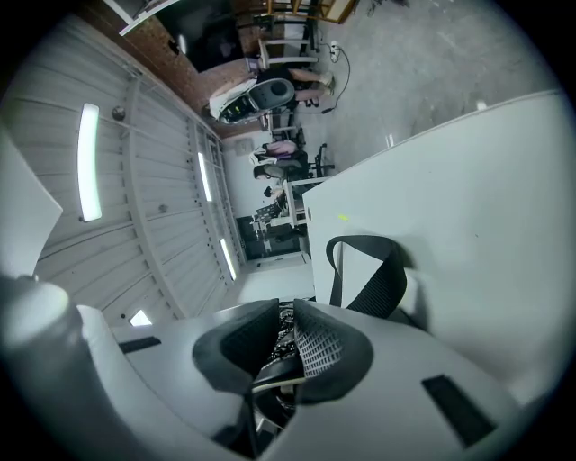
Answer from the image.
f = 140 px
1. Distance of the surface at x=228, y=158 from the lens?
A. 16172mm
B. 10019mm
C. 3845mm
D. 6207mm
C. 3845mm
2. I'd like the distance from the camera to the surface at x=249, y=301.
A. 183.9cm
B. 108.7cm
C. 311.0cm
C. 311.0cm
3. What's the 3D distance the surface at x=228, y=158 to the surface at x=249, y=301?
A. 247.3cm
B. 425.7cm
B. 425.7cm
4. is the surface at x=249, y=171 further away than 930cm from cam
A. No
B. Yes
A. No
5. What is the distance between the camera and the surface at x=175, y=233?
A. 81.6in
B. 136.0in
A. 81.6in
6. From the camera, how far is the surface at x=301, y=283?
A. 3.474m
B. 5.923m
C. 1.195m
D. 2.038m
A. 3.474m
